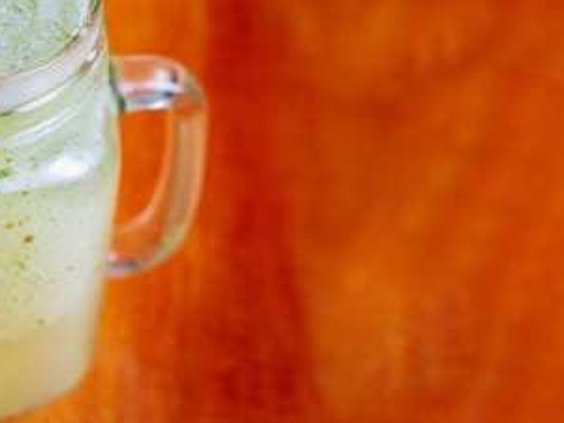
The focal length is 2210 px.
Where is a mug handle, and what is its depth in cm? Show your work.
Location: (173, 164)
Edges: (155, 266), (166, 59)
Apparent size = √((166 − 155)² + (266 − 59)²) = 207 px
Physical size ≈ 5.6 cm
Distance from the camera = focal length × physical size / apparent size = 2210 × 5.6 / 207 = 59.8 cm
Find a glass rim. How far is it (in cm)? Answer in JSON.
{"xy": [8, 81], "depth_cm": 50.0}
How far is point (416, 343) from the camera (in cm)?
61.2
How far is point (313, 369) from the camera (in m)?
0.602
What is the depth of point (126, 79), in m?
0.565
